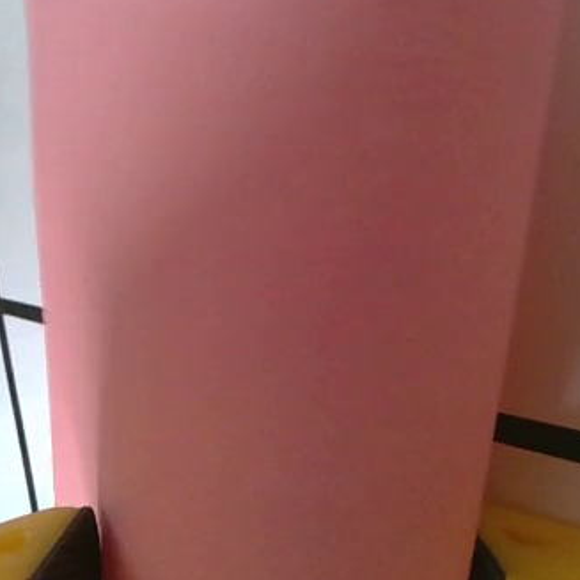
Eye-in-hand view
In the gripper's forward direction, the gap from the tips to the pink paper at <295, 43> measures 13 mm.
